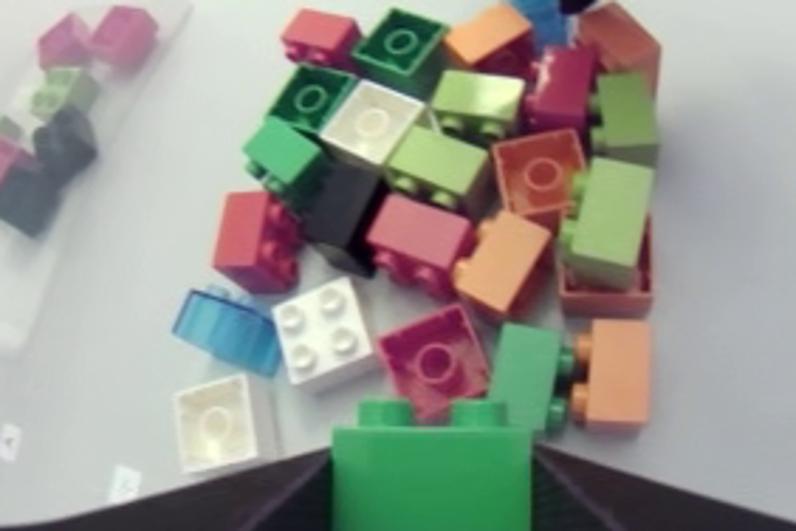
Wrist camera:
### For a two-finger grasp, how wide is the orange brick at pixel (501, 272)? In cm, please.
about 2.2 cm

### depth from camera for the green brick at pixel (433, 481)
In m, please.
about 0.099 m

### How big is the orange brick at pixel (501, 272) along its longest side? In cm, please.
about 3.3 cm

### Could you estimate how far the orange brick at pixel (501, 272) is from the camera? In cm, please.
about 20.4 cm

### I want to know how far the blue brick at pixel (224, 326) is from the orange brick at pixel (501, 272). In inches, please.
about 3.9 in

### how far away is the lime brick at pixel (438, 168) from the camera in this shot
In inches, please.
about 8.7 in

